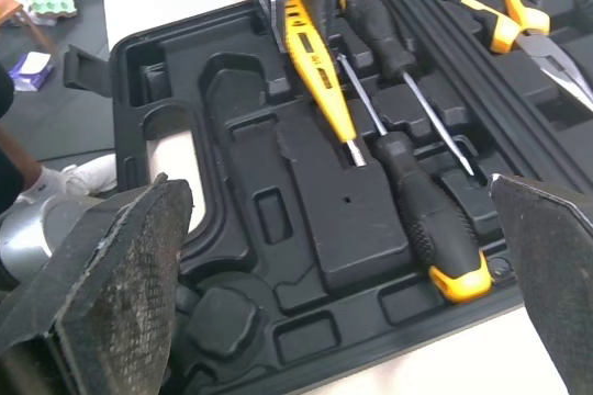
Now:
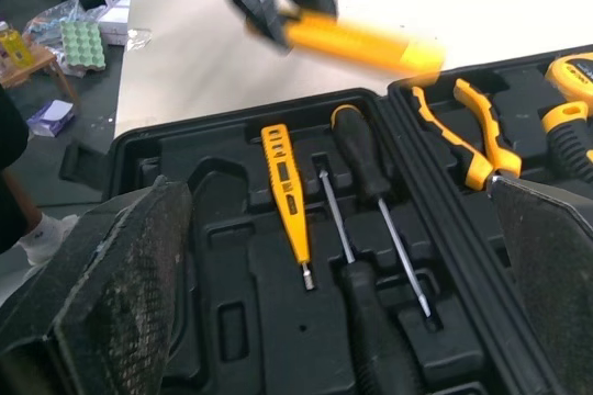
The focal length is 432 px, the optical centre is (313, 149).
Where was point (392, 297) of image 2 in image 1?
[430, 166]
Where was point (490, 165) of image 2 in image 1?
[517, 25]
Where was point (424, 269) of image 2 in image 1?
[460, 136]
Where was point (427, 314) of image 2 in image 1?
[471, 173]
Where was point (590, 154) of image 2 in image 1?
out of view
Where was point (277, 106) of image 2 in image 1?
out of view
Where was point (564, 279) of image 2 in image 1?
on the gripper
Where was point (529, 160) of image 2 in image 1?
[557, 18]
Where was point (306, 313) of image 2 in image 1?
[348, 186]
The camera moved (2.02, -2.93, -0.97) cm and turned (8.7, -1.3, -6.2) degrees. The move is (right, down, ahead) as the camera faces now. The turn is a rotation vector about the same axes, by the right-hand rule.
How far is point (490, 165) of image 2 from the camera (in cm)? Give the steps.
In image 1: (517, 25)
Lens distortion: small
Without the rotation = (517, 25) rotated by (-8.7, 1.3, 6.2) degrees = (532, 115)
Disparity in y = 115 − 165 = -50 px
Pixels from centre = 115 − 149 = -34 px
Depth = (focal length × move down − pixels from centre × move ahead) / disparity = (432 × (-2.93) − (-34) × (-0.97)) / (-50) = (-1265.76 − 32.98) / (-50) = -1298.74 / (-50) = 26.0 cm
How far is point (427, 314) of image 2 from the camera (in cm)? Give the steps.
In image 1: (471, 173)
Lens distortion: small
Without the rotation = (471, 173) rotated by (-8.7, 1.3, 6.2) degrees = (479, 258)
Disparity in y = 258 − 314 = -56 px
Pixels from centre = 258 − 149 = 109 px
Depth = (focal length × move down − pixels from centre × move ahead) / disparity = (432 × (-2.93) − 109 × (-0.97)) / (-56) = (-1265.76 − (-105.73)) / (-56) = -1160.03 / (-56) = 20.7 cm
